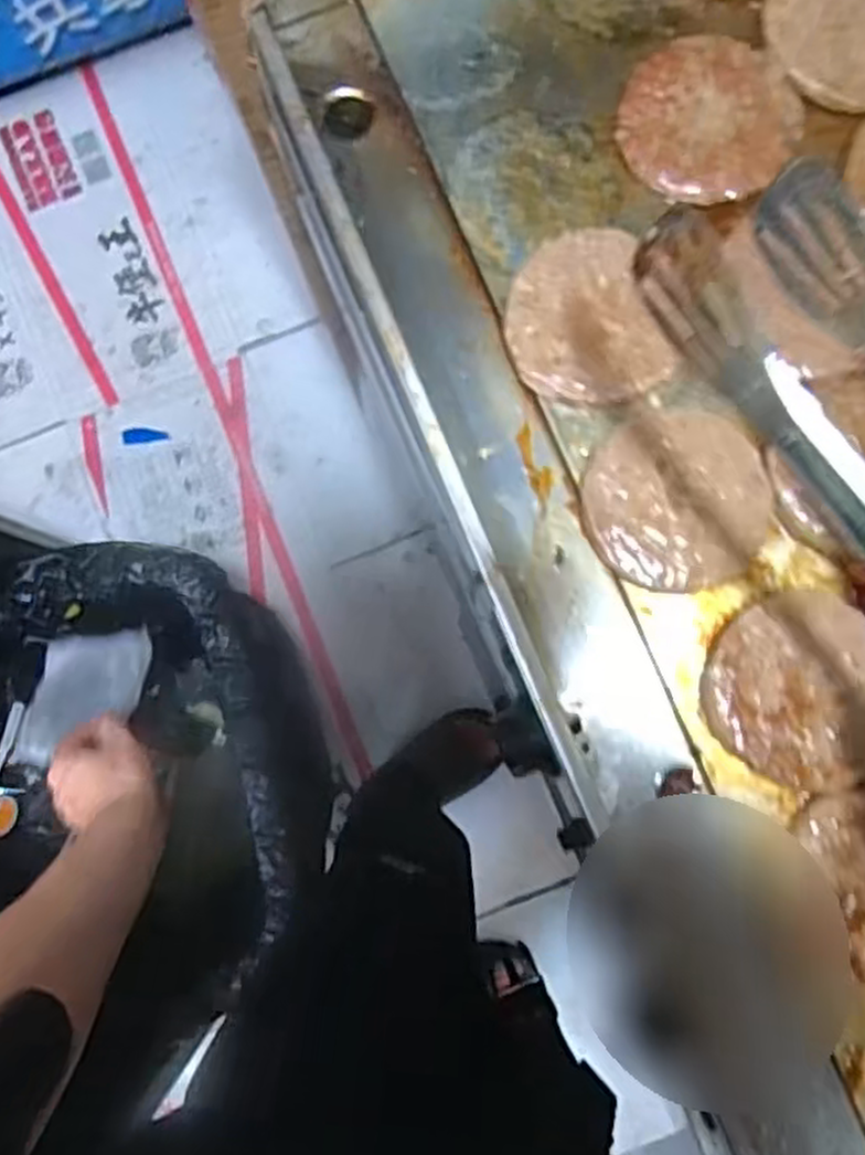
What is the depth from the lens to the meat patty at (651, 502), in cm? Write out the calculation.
Opposite edges: (581, 500), (773, 500)
Real span parallel to the image plane ~ 10.5 cm
Span in the image = 773 - 581 = 192 px
Focal length ~ 850 px
Distance = focal length * real span / span in the image = 850 * 10.5 / 192 = 46.5 cm
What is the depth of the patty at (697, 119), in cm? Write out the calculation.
Opposite edges: (615, 119), (804, 119)
Real span parallel to the image plane ~ 10.9 cm
Span in the image = 804 - 615 = 189 px
Distance = focal length * real span / span in the image = 850 * 10.9 / 189 = 49.0 cm
